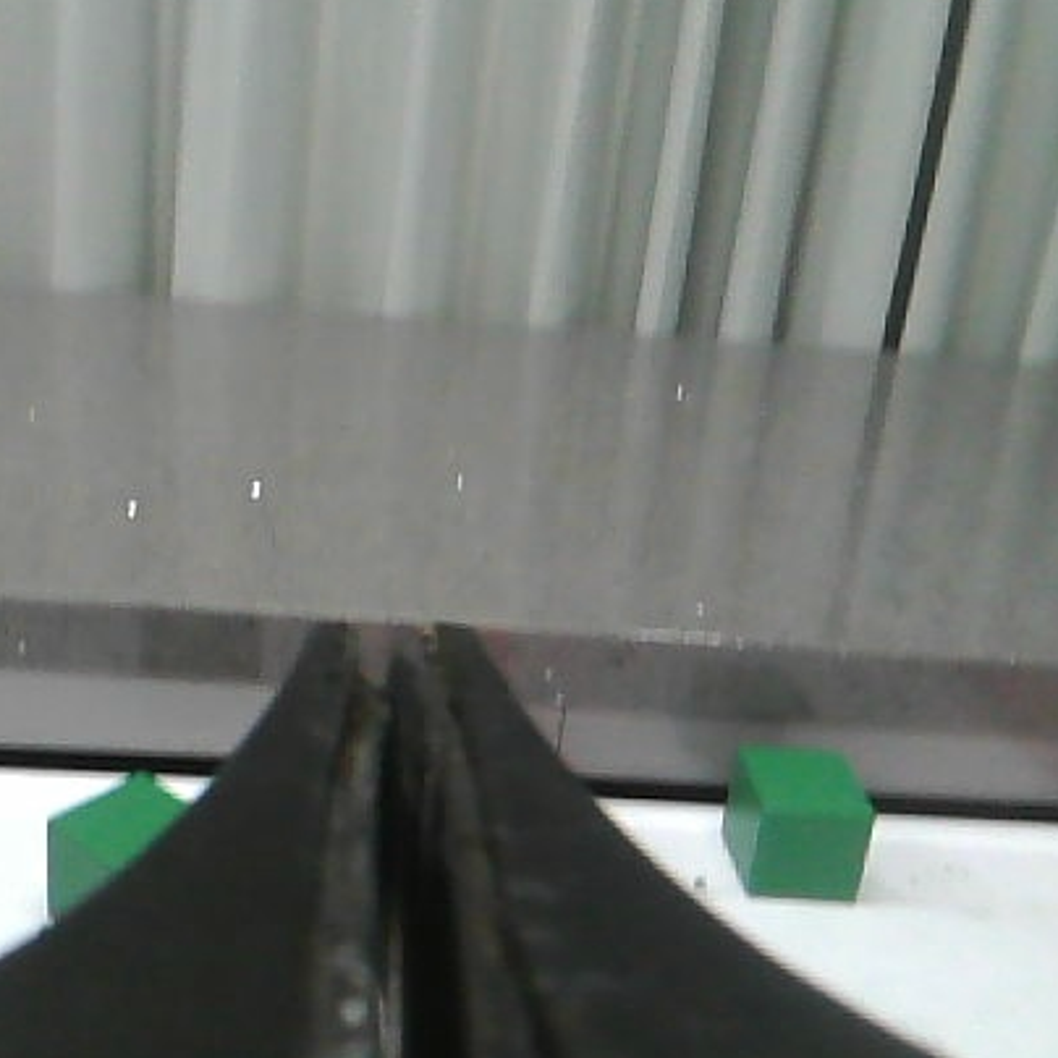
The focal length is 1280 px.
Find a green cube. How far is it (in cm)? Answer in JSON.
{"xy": [797, 818], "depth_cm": 55.1}
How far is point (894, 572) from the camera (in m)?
0.69
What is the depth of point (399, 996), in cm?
9.9
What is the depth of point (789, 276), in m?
1.23
